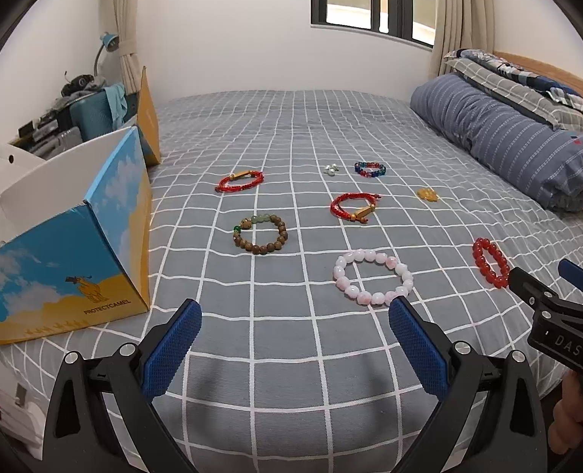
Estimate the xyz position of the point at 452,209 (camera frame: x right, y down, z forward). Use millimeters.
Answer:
(256, -44, 306)

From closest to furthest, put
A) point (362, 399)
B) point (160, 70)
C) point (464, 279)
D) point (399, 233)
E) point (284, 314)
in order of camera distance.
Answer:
point (362, 399) < point (284, 314) < point (464, 279) < point (399, 233) < point (160, 70)

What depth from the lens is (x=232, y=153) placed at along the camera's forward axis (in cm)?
46.2

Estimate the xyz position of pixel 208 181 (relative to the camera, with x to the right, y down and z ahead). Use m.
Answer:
(-0.134, -0.089, 0.354)

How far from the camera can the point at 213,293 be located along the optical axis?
0.195 metres

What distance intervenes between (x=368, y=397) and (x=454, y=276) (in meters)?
0.165

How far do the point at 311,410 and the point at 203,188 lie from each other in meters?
0.319

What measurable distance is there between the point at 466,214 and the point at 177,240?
1.365ft

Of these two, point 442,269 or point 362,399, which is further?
point 442,269

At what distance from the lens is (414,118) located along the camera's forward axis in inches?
34.08

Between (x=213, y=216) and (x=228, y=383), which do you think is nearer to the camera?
(x=228, y=383)

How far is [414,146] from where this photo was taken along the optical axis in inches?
22.97

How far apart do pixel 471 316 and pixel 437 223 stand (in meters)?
0.151

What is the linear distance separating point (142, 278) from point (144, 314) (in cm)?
3.4

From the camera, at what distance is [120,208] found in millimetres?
163

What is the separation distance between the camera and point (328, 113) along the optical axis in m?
0.833

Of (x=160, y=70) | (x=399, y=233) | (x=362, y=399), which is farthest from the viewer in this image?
(x=160, y=70)

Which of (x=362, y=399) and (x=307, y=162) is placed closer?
(x=362, y=399)

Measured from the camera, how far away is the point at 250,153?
46.2 cm

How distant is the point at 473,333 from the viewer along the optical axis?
150 mm

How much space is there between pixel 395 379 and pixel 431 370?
0.088 meters

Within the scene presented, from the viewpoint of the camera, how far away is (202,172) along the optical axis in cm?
38.1

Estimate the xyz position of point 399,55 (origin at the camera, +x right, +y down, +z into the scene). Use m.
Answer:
(0.587, -0.991, 0.883)
